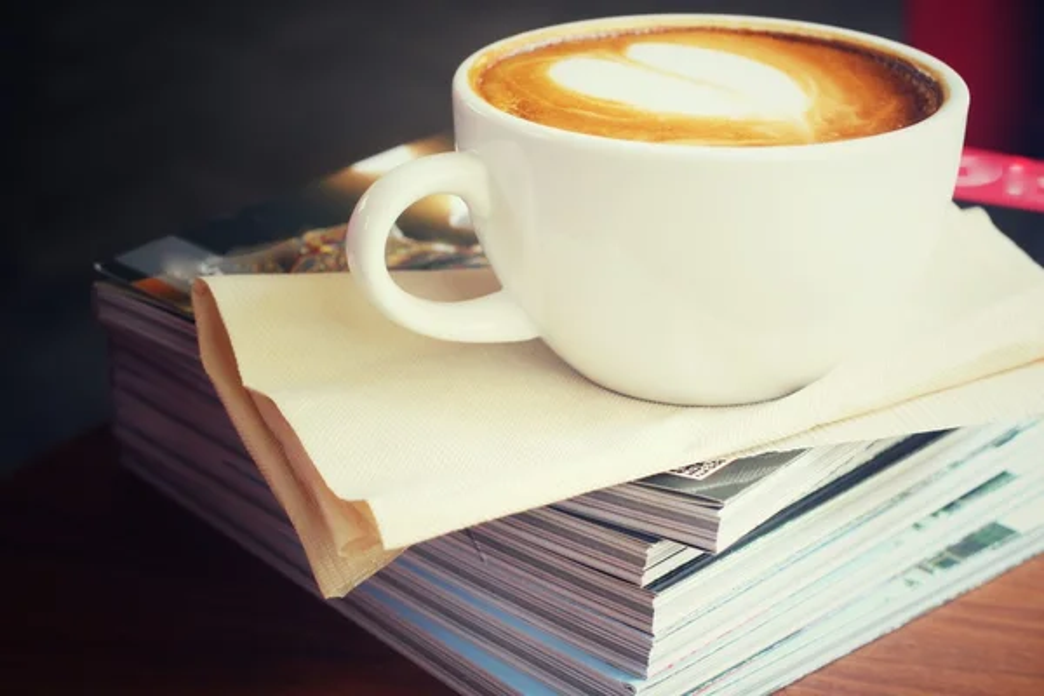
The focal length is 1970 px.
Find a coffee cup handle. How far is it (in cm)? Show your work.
Location: (374, 242)
Endpoints: (390, 171), (470, 341)
Span in the image = sqrt((470 - 390)**2 + (341 - 171)**2) = 188 px
Actual span ~ 3.9 cm
Depth = focal length * actual span / span in the image = 1970 * 3.9 / 188 = 40.9 cm
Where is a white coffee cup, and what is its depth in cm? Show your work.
Location: (675, 240)
Endpoints: (347, 251), (942, 225)
Span in the image = sqrt((942 - 347)**2 + (251 - 225)**2) = 596 px
Actual span ~ 11.9 cm
Depth = focal length * actual span / span in the image = 1970 * 11.9 / 596 = 39.3 cm
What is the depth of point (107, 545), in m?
0.458
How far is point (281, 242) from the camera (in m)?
0.487
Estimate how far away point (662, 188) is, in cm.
37.9
